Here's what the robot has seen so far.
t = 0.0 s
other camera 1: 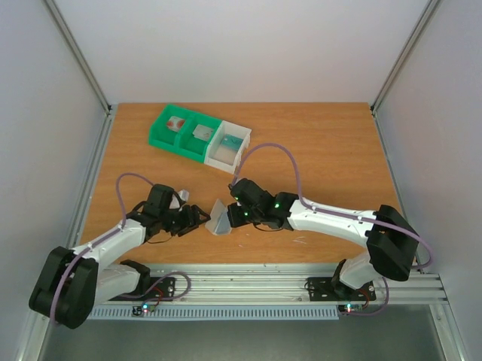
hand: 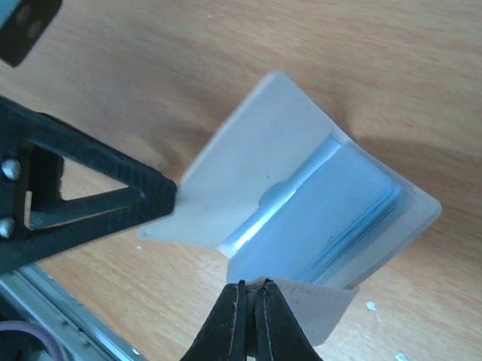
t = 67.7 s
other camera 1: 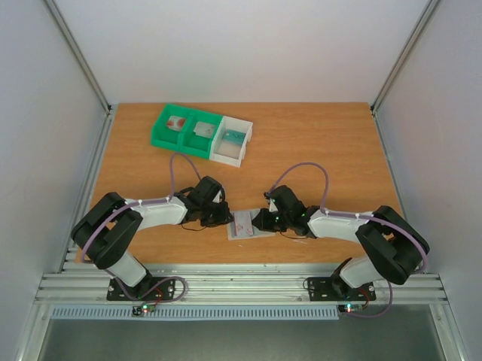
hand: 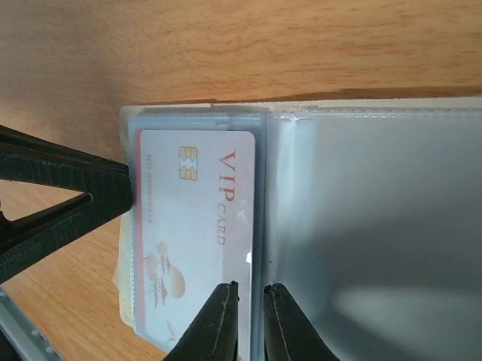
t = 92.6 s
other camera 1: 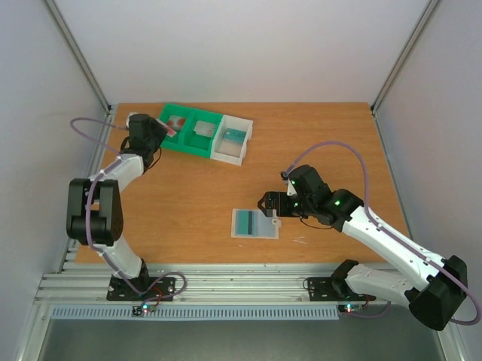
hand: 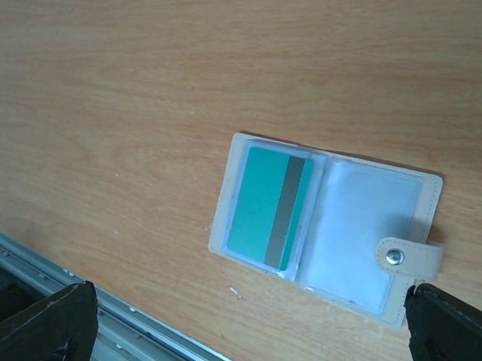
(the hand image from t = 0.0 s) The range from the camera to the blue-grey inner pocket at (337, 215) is 16.9 cm.
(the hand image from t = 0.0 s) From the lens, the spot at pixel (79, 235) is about 13.3 cm away.
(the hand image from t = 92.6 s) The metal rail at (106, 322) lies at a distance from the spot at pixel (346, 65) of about 34.6 cm.
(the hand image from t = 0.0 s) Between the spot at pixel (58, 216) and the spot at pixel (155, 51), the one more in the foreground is the spot at pixel (58, 216).
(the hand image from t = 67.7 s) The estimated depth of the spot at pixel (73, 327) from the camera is 22.0 cm.
